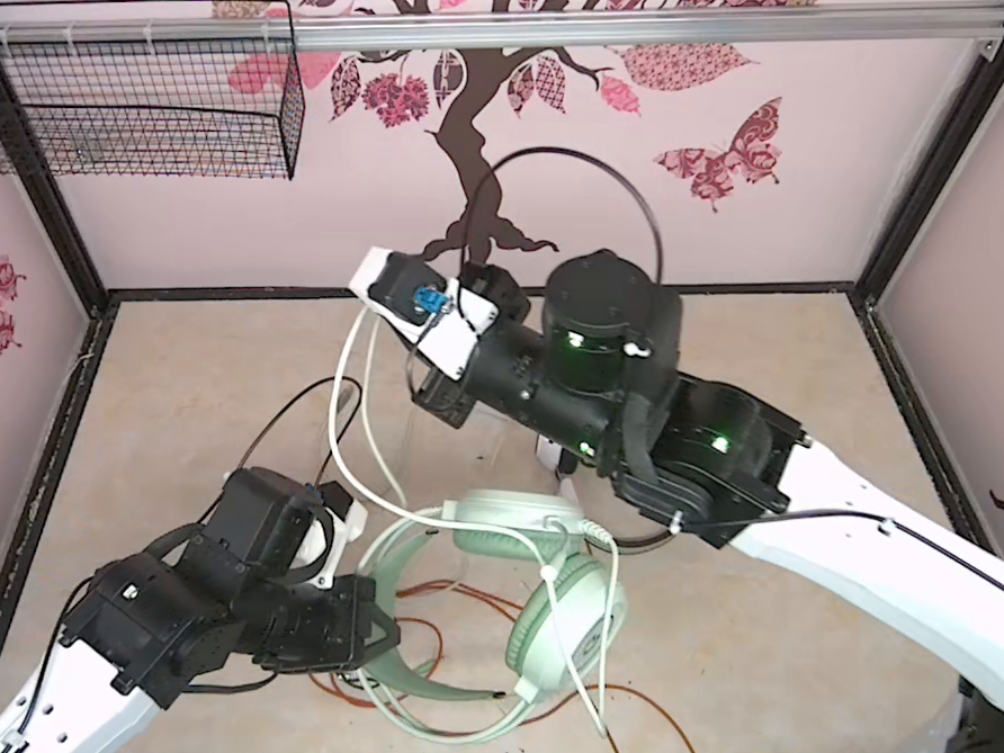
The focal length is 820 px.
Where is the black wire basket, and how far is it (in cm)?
(107, 89), 96.2 cm
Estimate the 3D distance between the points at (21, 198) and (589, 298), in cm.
93.1
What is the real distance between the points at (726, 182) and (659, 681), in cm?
68.1
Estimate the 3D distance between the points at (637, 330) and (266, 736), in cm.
65.6
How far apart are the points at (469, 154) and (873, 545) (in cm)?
80.0
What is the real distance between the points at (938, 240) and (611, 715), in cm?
80.1
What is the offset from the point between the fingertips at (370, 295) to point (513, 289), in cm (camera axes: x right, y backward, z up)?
9.8, 4.9, -0.1
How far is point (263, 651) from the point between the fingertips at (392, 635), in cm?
15.4
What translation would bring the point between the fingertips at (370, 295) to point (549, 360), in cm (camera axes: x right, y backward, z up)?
11.1, 13.4, -4.8
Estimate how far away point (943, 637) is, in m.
0.436
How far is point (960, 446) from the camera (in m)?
1.098
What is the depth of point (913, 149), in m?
1.112
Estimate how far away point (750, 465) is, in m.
0.441
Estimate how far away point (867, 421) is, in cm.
109.3
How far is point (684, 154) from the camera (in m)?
1.119
